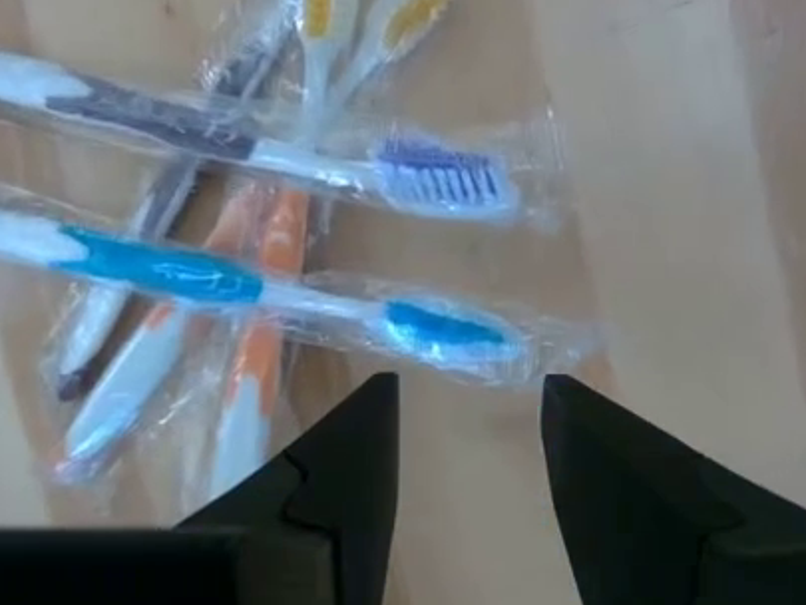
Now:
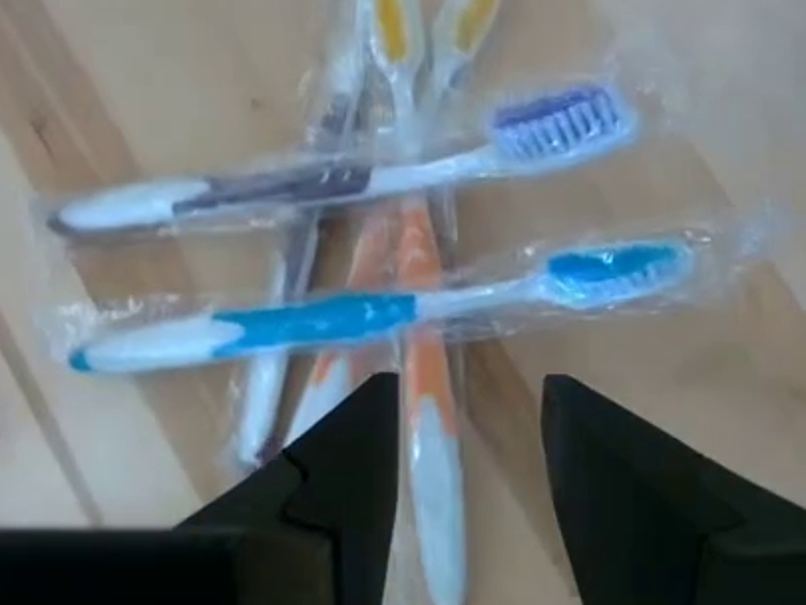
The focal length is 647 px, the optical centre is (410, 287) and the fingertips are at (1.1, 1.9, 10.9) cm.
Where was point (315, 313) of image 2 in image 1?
[166, 262]
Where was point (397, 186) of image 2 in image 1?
[280, 166]
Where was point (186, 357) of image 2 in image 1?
[26, 258]
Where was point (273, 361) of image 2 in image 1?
[112, 293]
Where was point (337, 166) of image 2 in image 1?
[225, 125]
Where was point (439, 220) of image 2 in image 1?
[316, 210]
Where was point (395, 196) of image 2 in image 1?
[277, 173]
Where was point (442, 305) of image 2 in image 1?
[285, 302]
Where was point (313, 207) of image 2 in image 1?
[192, 156]
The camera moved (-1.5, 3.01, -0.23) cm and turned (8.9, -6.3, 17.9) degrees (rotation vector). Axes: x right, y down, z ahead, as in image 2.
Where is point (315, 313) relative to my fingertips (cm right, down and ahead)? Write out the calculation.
Same point in image 1: (166, 262)
Lens distortion: small
With the camera's turn undone = (166, 262) rotated by (-8.9, 6.3, -17.9) degrees = (260, 425)
Shift in y = 425 - 313 = 112 px
Pixels from centre = 425 - 287 = 138 px
Depth = (focal length * move down - pixels from centre * move ahead) / shift = (647 * 3.01 - 138 * (-0.23)) / 112 = (1947.47 - (-31.74)) / 112 = 1979.21 / 112 = 17.7 cm
Right of the camera = (x - centre x) * depth / focal length = (315 - 410) * 17.7 / 647 = -2.6 cm
Down from the camera = (y - centre y) * depth / focal length = (313 - 287) * 17.7 / 647 = 0.7 cm
From the fingertips = (right, down, depth) - fingertips = (-2.6, 0.7, 17.7) - (1.1, 1.9, 10.9) = (-3.7, -1.2, 6.8) cm
Between the fingers? no
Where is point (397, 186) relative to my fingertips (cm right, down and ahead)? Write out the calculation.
Same point in image 1: (280, 166)
Lens distortion: small
With the camera's turn undone = (280, 166) rotated by (-8.9, 6.3, -17.9) degrees = (338, 301)
Shift in y = 301 - 186 = 115 px
Pixels from centre = 301 - 287 = 14 px
Depth = (focal length * move down - pixels from centre * move ahead) / shift = (647 * 3.01 - 14 * (-0.23)) / 115 = (1947.47 - (-3.22)) / 115 = 1950.69 / 115 = 17.0 cm
Right of the camera = (x - centre x) * depth / focal length = (397 - 410) * 17.0 / 647 = -0.3 cm
Down from the camera = (y - centre y) * depth / focal length = (186 - 287) * 17.0 / 647 = -2.7 cm
From the fingertips = (right, down, depth) - fingertips = (-0.3, -2.7, 17.0) - (1.1, 1.9, 10.9) = (-1.4, -4.6, 6.1) cm
Between the fingers? no
